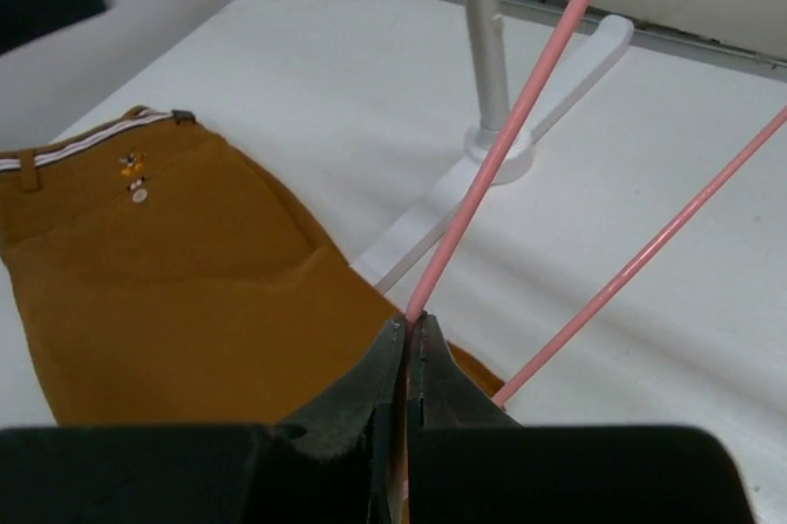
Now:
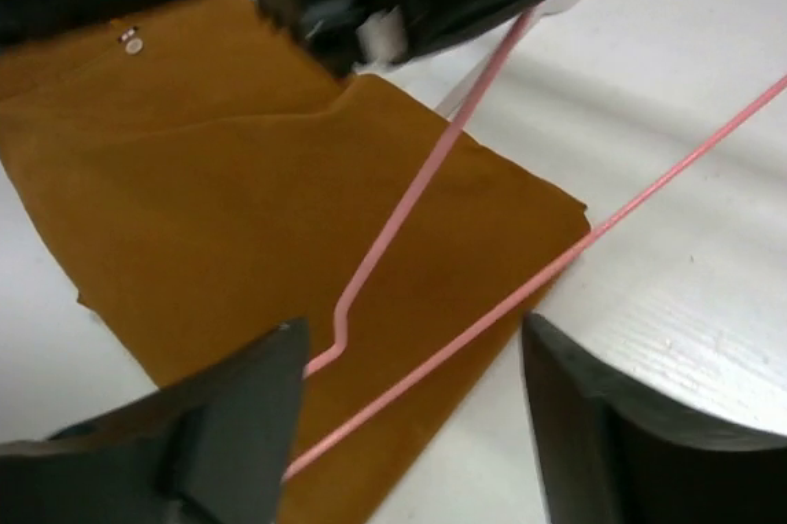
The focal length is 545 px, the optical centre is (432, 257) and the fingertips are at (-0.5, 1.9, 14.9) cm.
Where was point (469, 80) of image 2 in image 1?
[417, 250]
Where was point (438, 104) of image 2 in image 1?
[380, 280]
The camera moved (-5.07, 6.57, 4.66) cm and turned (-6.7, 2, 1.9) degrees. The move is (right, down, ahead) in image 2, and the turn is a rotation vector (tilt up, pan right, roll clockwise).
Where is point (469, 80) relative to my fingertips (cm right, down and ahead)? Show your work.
Match in image 1: (417, 250)
Lens distortion: small
Without the rotation = (417, 250) rotated by (6.7, -2, -1.9) degrees = (396, 187)
Shift in y = 187 - 80 = 107 px
Pixels from centre = 187 - 257 = -70 px
Depth = (focal length × move down - pixels from centre × move ahead) / shift = (545 × 6.57 - (-70) × 4.66) / 107 = (3580.65 - (-326.2)) / 107 = 3906.85 / 107 = 36.5 cm
Right of the camera = (x - centre x) × depth / focal length = (469 - 432) × 36.5 / 545 = 2.5 cm
Down from the camera = (y - centre y) × depth / focal length = (80 - 257) × 36.5 / 545 = -11.9 cm
Offset = (right, down, depth) - fingertips = (2.5, -11.9, 36.5) - (-0.5, 1.9, 14.9) = (3.0, -13.8, 21.6) cm
Between the fingers? no
